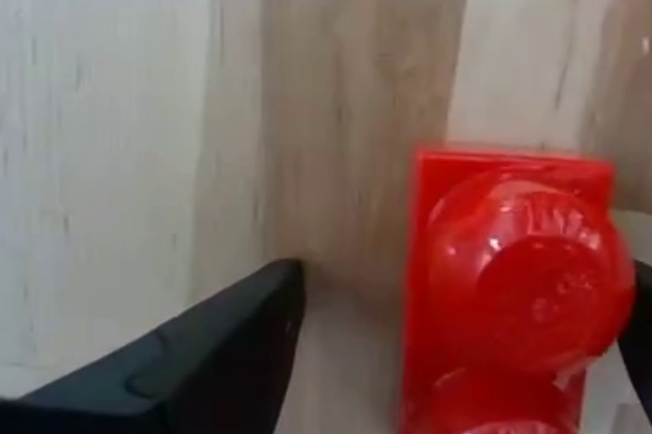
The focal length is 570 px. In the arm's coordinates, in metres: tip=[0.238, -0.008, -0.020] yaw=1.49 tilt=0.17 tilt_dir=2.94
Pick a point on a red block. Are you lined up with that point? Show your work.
Red block: at (517, 306)
Where the gripper would land: (462, 288)
Error right in the picture ≈ 0.003 m
Error up in the picture ≈ 0.010 m (as if seen from straight overhead; perspective puts the point's pixel below the landing spot)
Picture right, in the arm's axes = (cos(yaw), sin(yaw)) = (cos(1.49), sin(1.49)) = (0.081, 0.997)
Picture up, in the arm's axes = (-sin(yaw), cos(yaw)) = (-0.997, 0.081)
Move = error right * picture right + error up * picture up = 0.003 * (0.081, 0.997) + 0.010 * (-0.997, 0.081) = (-0.010, 0.004) m
Goal = tip + move = (0.238, -0.008) + (-0.010, 0.004) = (0.228, -0.004) m
Length of the move = sqrt((-0.010)^2 + 0.004^2) = 0.011 m
Lined up (within 0.02 m)? 0.011 < 0.02, so yes
